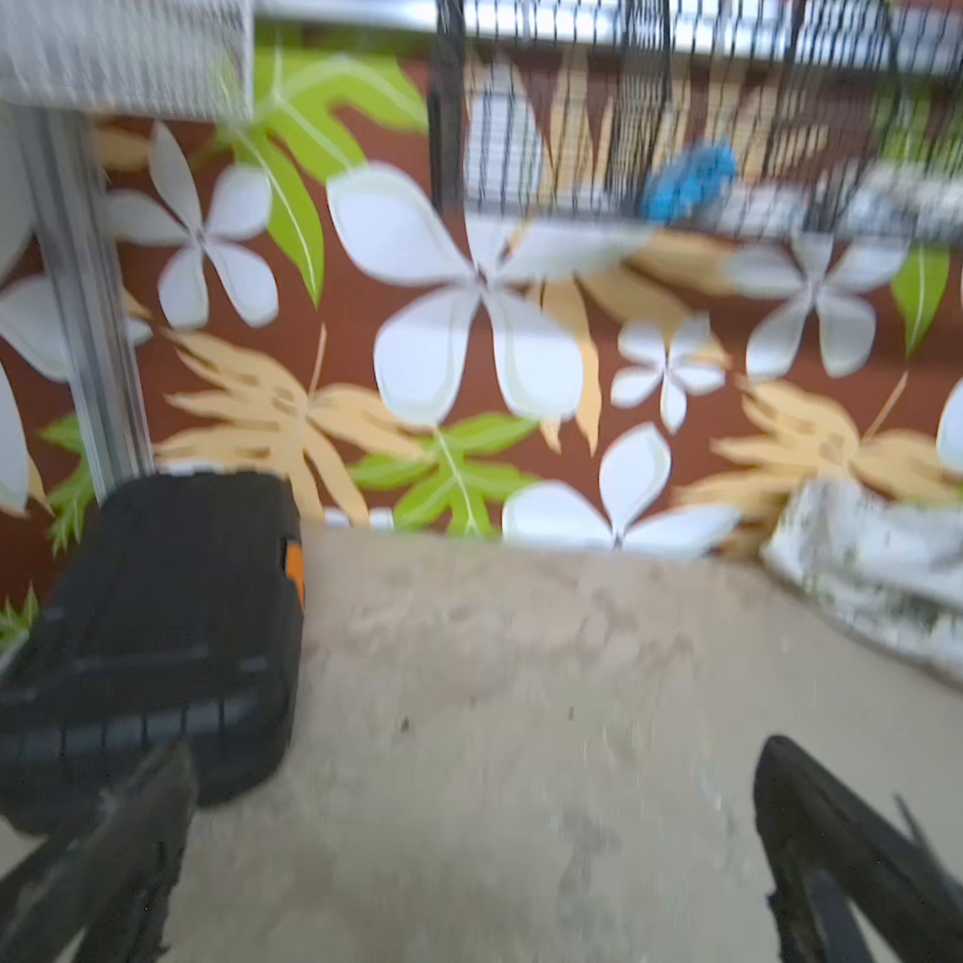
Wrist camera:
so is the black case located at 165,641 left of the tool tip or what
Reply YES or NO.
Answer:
YES
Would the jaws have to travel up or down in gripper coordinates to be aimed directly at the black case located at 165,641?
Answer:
down
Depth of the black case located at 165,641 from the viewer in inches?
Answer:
about 11.9 inches
